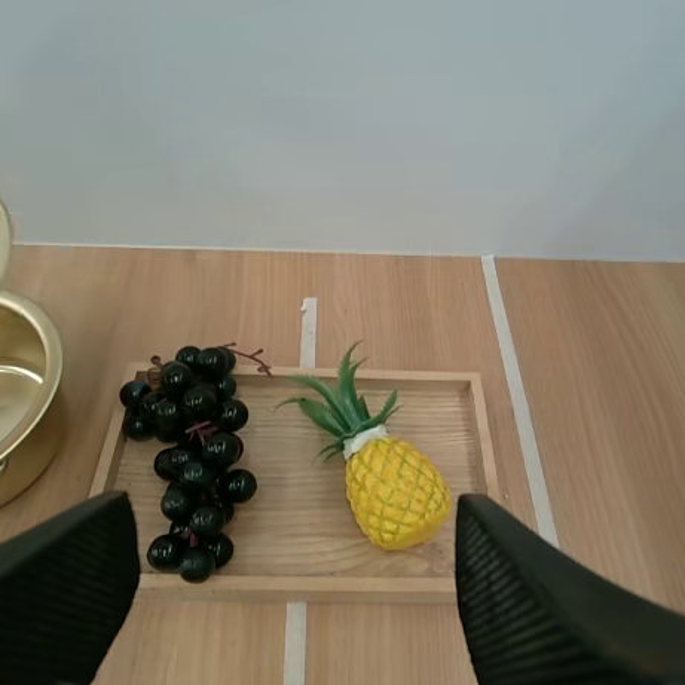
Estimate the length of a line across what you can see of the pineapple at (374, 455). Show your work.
True span ≈ 10.9 cm
Opposite edges: (332, 390), (429, 538)
Span in the image = √((429 − 332)² + (538 − 390)²) = 177 px
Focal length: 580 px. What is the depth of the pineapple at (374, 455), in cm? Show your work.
Distance from the camera = focal length × true span ÷ span in the image = 580 × 10.9 ÷ 177 = 35.7 cm
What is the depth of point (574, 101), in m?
0.422
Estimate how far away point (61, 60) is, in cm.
39.0
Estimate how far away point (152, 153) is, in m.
0.451
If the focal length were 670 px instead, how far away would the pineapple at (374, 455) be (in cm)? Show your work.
Distance from the camera = focal length × true span ÷ span in the image = 670 × 10.9 ÷ 177 = 41.3 cm
